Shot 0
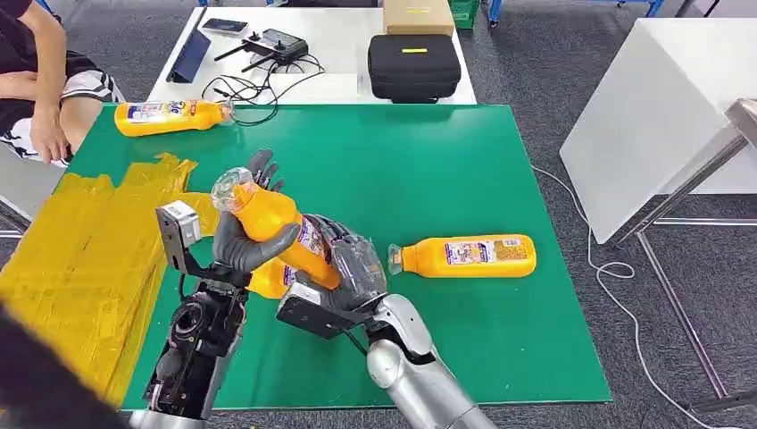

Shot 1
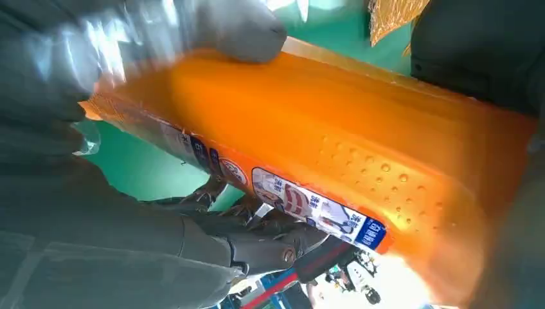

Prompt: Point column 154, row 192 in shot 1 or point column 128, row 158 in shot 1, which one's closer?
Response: Point column 128, row 158 in shot 1.

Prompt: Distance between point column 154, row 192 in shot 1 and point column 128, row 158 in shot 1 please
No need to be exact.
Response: 11 centimetres.

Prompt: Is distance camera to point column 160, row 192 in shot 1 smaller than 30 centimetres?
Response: No.

